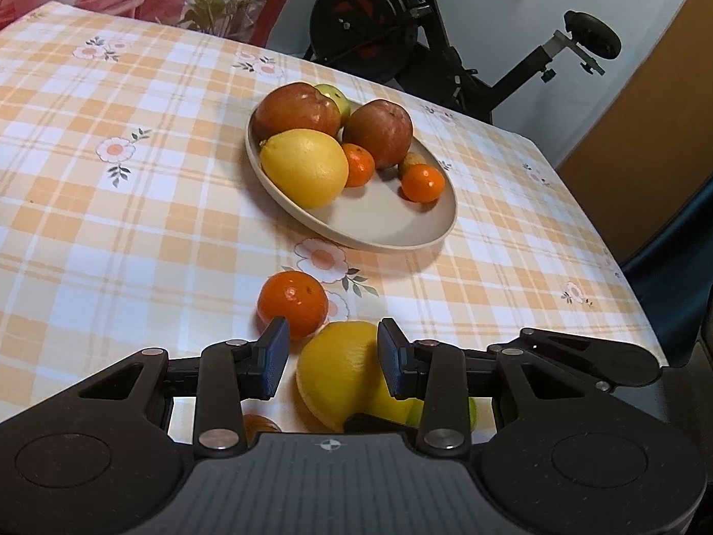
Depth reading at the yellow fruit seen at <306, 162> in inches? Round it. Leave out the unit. 10
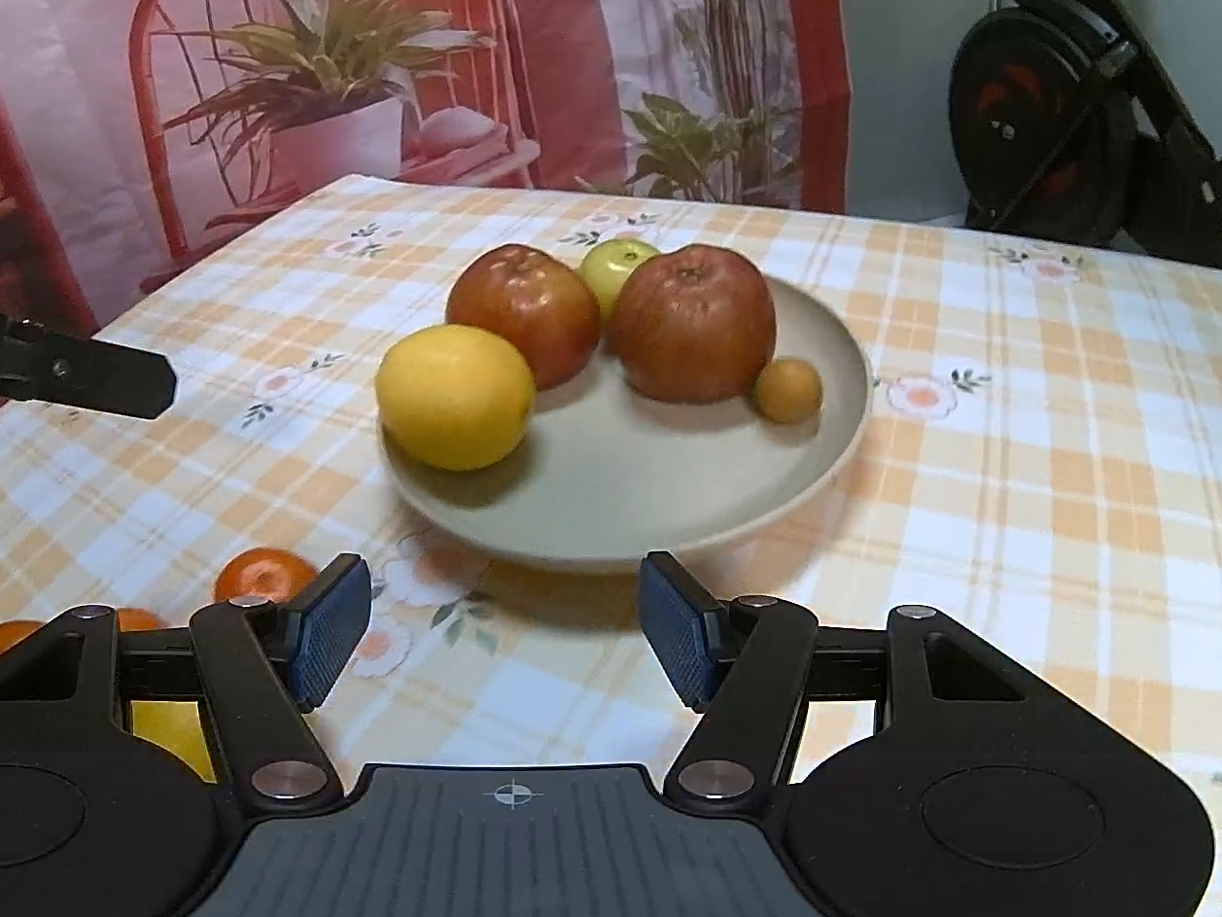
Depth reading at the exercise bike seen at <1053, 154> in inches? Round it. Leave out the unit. 37
